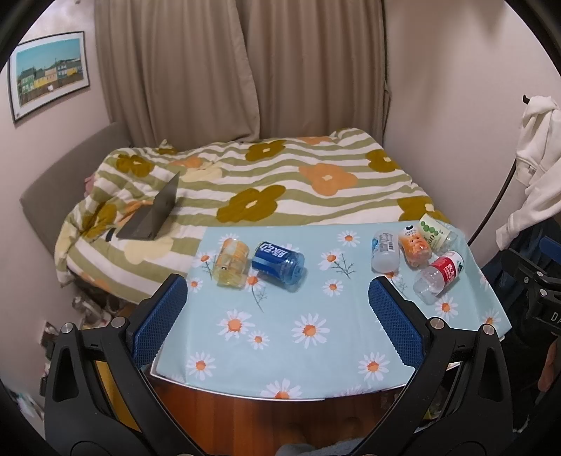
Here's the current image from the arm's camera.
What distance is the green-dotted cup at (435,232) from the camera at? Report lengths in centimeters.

40.9 centimeters.

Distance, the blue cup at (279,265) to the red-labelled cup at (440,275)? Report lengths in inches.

12.5 inches.

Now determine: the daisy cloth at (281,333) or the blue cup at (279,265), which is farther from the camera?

The blue cup.

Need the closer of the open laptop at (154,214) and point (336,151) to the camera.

The open laptop at (154,214).

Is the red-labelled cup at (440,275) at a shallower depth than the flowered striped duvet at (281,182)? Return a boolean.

True

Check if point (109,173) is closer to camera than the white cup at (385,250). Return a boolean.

False

